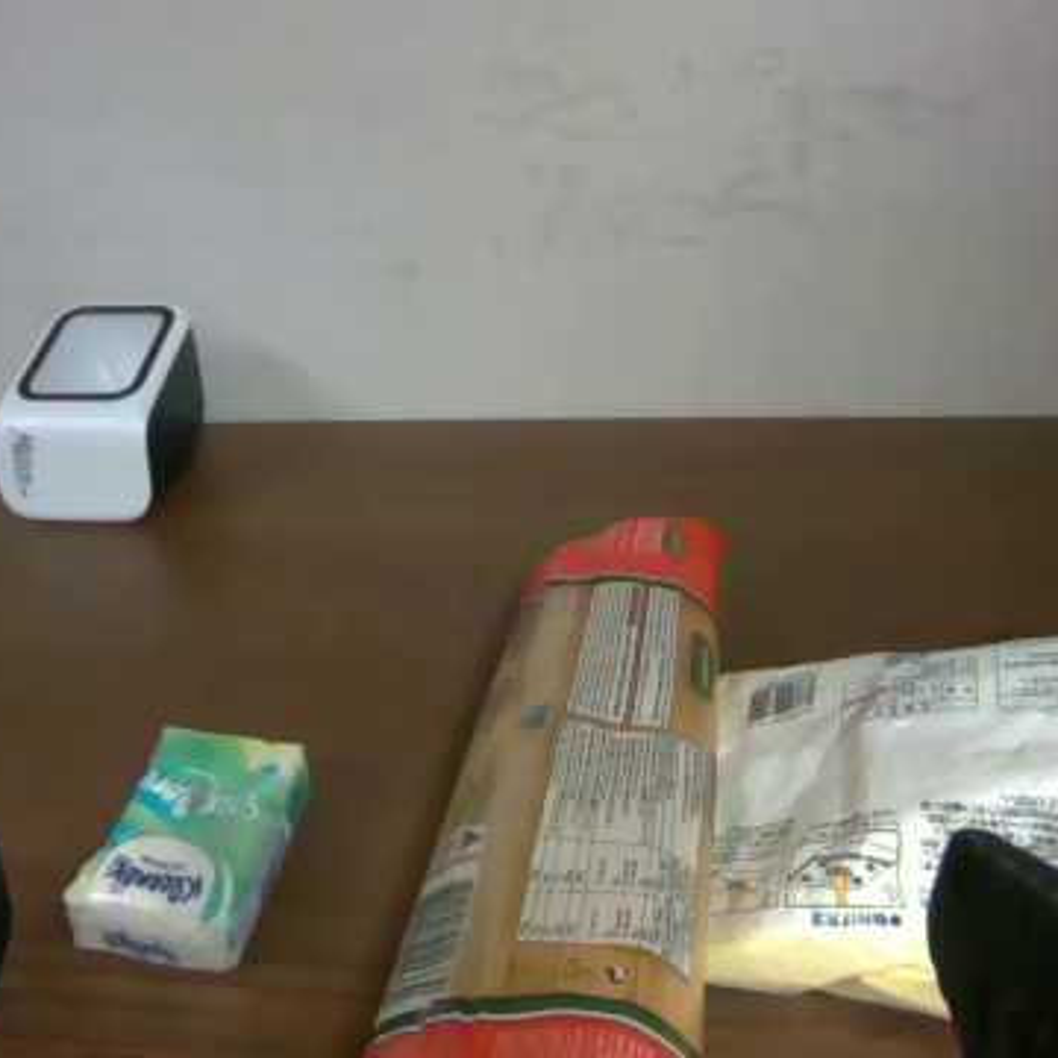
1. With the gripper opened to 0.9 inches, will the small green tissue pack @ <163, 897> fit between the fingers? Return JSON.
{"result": false}
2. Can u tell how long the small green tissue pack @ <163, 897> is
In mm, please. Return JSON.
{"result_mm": 74}
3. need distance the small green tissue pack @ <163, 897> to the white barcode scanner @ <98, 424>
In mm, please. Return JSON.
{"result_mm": 297}
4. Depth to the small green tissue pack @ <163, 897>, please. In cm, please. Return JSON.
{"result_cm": 27.2}
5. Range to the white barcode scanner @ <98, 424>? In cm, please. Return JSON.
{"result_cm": 50.0}
